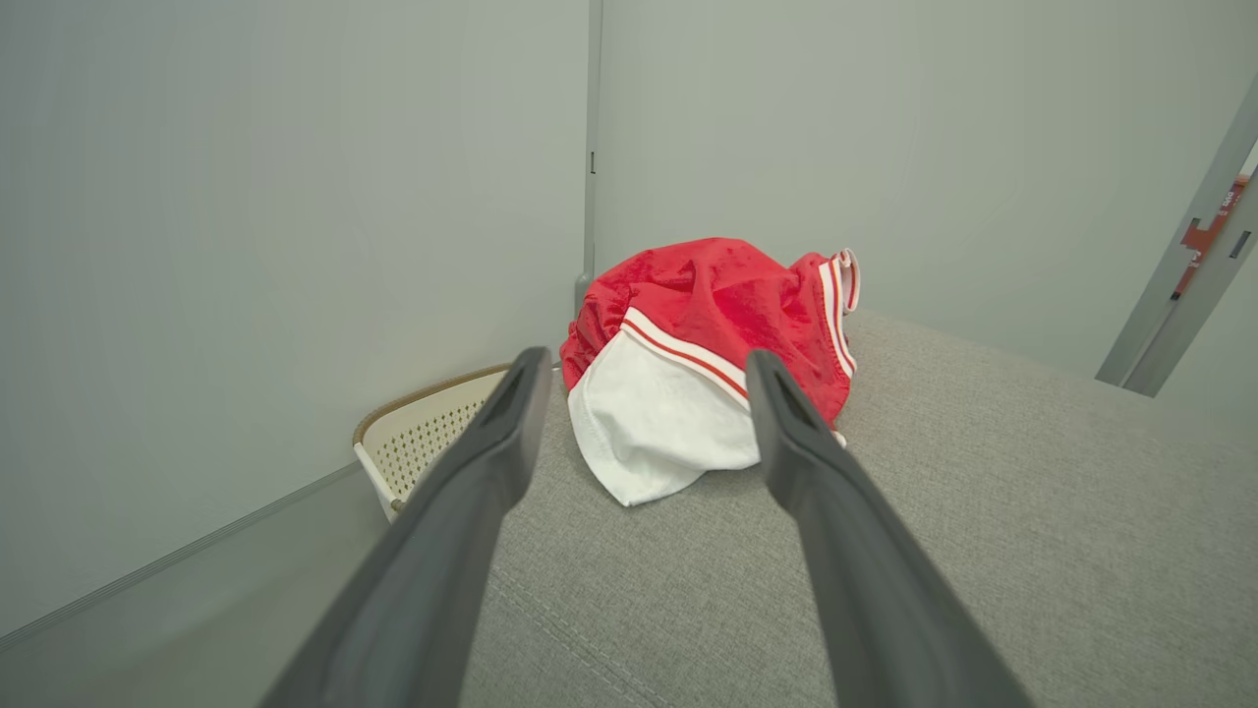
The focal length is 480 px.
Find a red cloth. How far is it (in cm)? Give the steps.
Location: (735, 303)
Opposite edges: (582, 305), (841, 337)
Span in pixels = √((841 - 582)² + (337 - 305)²) = 261 px
True span ≈ 18.1 cm
Distance from the camera = focal length × true span / span in pixels = 480 × 18.1 / 261 = 33.3 cm
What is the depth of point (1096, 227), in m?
0.622
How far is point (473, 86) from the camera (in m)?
0.598
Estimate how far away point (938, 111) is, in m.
0.679
